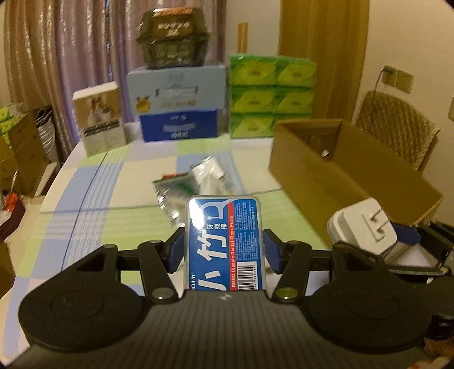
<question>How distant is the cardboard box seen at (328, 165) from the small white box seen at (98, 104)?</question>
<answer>Straight line: 21.7 inches.</answer>
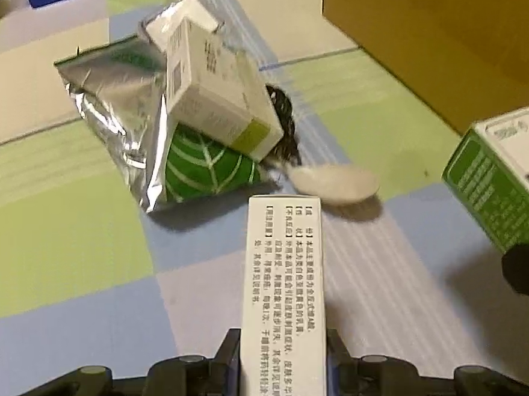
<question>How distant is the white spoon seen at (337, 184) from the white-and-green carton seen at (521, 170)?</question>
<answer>Straight line: 5.4 inches.</answer>
